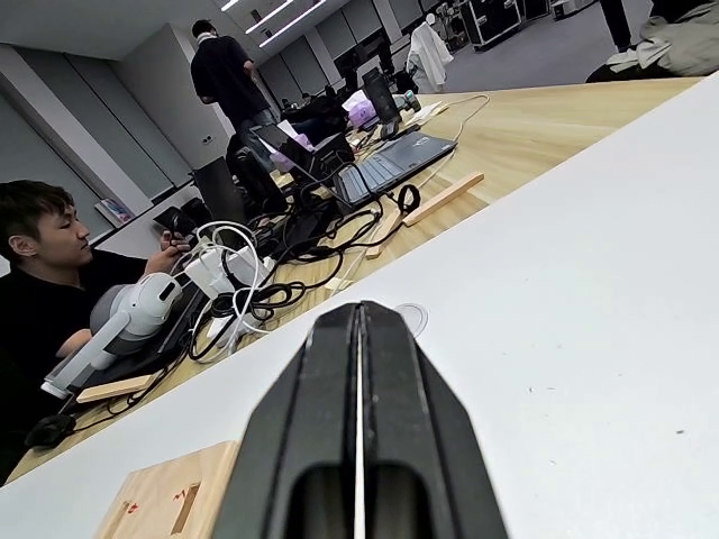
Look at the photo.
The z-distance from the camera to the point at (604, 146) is 14.5 inches.
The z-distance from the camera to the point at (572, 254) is 10.8 inches.
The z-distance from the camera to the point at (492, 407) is 8.4 inches.
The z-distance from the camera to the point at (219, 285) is 21.5 inches.
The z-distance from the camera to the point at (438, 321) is 11.7 inches.
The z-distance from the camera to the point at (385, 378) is 2.6 inches.
